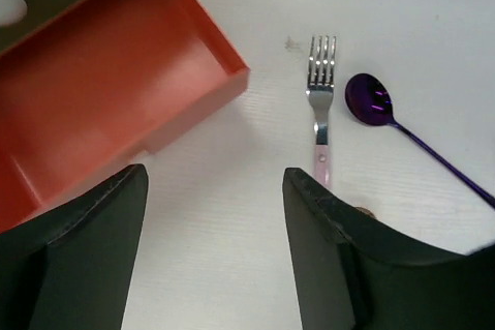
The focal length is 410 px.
1. If the white knob were slid straight up to the top edge of the photo, would it still be in the right half?
Options: yes | no
no
2. Taking min over x of the image's centre point and the white knob, which would be picked, the centre or the object?
Options: the centre | the object
the object
